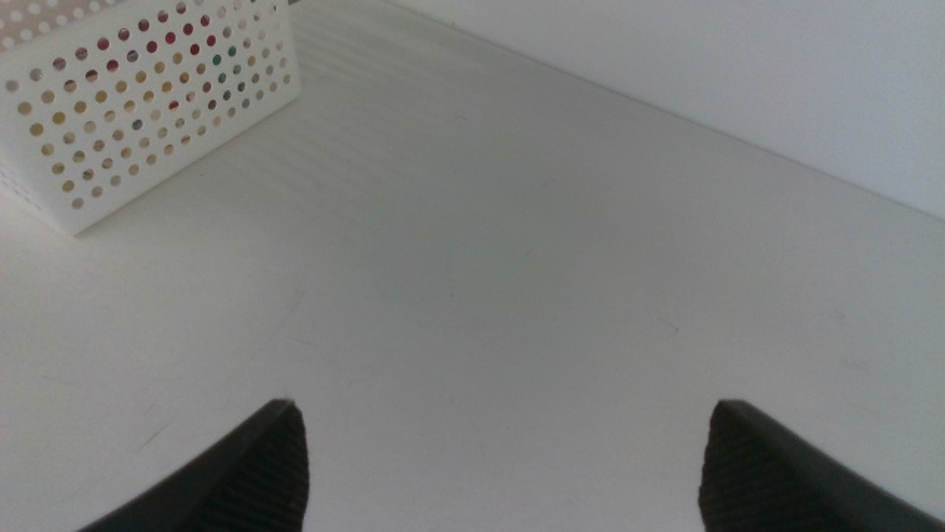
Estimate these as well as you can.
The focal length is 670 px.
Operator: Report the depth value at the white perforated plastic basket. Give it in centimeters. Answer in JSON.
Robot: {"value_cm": 45.4}
